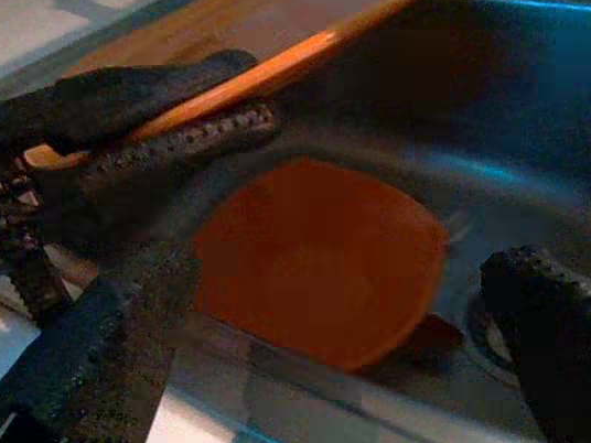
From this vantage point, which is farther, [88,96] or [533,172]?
[533,172]

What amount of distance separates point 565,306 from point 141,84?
0.107 metres

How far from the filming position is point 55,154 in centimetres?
11.5

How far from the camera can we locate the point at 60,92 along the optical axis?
0.114m

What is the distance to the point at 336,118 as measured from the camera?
19.41 inches

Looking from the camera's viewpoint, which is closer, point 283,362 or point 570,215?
point 283,362

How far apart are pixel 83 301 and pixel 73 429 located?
0.80 inches

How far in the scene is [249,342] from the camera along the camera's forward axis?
15.5cm

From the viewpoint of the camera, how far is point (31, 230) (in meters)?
0.118

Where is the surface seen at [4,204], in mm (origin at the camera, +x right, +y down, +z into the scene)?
(-75, -4, 115)

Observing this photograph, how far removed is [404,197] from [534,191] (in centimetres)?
14.3

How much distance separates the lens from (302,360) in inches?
5.87

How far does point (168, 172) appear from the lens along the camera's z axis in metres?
0.114

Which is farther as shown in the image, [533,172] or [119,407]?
[533,172]

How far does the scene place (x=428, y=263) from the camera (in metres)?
0.336

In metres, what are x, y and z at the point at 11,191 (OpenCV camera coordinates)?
(-0.074, -0.008, 0.117)

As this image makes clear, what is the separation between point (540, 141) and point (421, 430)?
14.28 inches

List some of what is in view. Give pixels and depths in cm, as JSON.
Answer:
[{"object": "smaller orange dish", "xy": [320, 257], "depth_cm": 36.2}]
